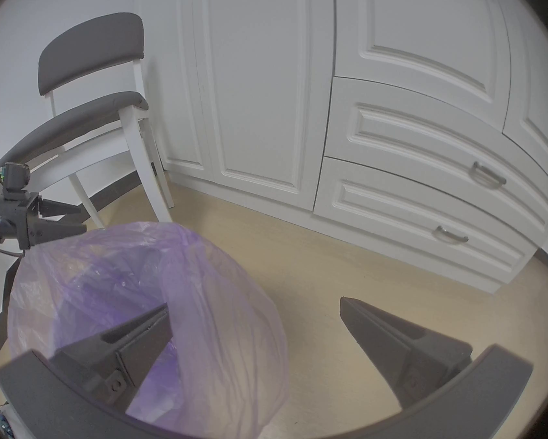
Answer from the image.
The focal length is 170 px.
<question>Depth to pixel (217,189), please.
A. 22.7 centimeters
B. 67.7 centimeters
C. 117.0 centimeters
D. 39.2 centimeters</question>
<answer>B. 67.7 centimeters</answer>
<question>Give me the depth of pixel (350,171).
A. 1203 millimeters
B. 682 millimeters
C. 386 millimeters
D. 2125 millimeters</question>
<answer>C. 386 millimeters</answer>
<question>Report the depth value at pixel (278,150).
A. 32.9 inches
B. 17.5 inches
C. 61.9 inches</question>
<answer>B. 17.5 inches</answer>
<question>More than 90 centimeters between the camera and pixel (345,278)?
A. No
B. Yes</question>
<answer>A. No</answer>
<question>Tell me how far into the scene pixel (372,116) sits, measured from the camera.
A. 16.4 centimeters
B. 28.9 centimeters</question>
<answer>B. 28.9 centimeters</answer>
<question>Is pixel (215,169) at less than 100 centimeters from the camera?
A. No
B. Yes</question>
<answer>B. Yes</answer>
